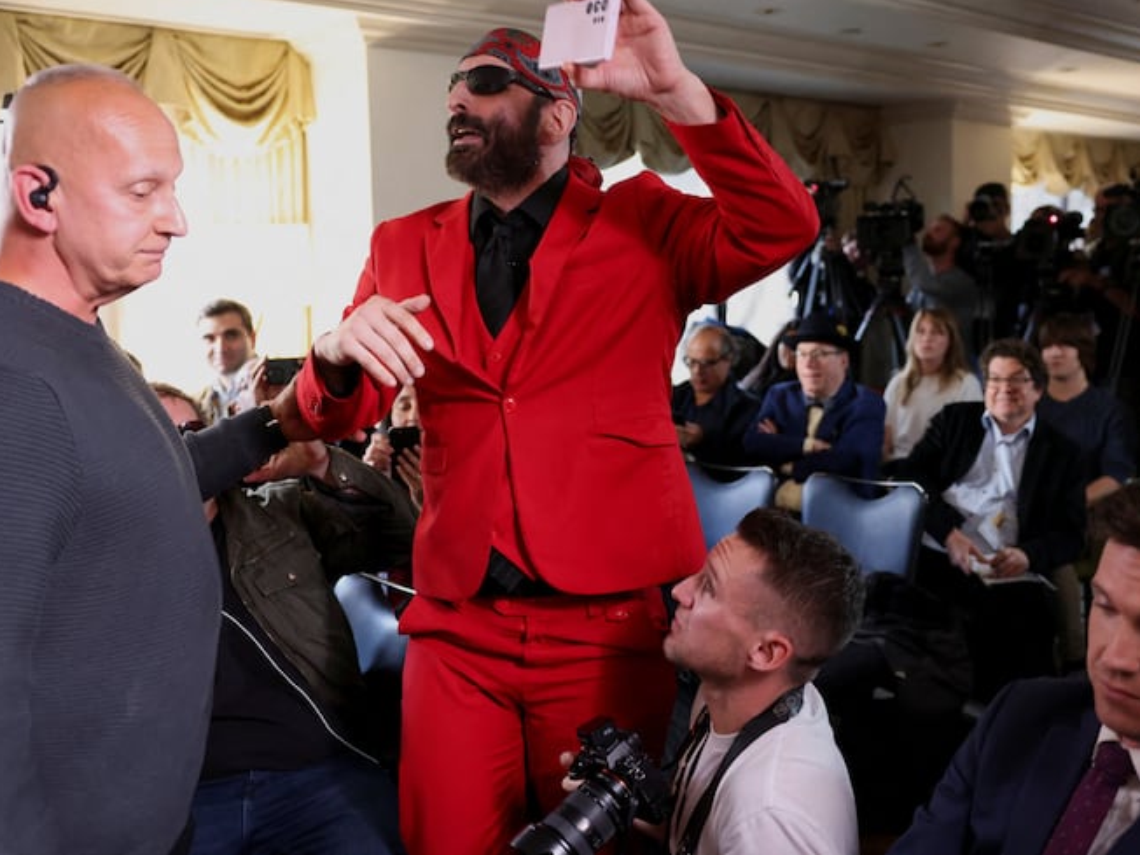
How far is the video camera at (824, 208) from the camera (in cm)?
542.6
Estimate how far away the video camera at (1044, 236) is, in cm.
520.3
